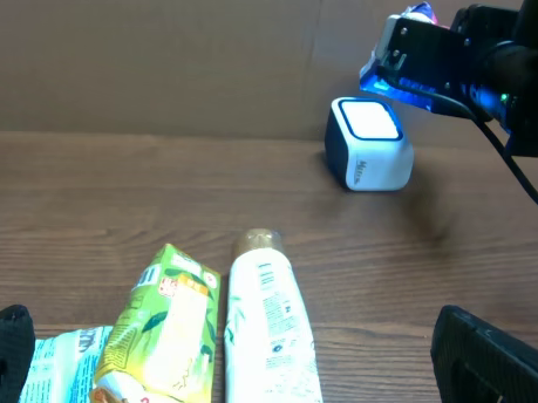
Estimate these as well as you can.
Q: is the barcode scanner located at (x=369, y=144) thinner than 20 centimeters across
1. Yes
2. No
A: 1.
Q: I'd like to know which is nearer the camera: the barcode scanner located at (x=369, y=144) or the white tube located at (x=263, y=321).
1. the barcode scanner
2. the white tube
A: 2.
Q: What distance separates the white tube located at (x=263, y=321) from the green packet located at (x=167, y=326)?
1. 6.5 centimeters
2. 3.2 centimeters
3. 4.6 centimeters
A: 1.
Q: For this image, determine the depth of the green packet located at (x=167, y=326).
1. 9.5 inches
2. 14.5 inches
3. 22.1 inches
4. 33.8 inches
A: 1.
